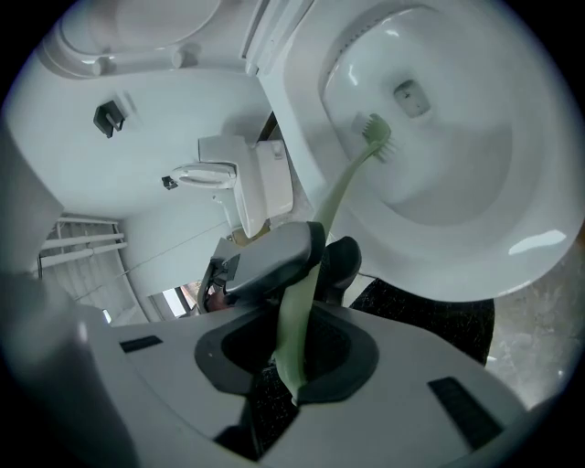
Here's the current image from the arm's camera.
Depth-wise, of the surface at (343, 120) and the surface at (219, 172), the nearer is the surface at (343, 120).
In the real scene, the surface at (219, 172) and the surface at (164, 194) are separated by 76.6 in, point to point.
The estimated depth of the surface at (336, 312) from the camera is 3.1 in.
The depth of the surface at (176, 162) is 42.9 in.
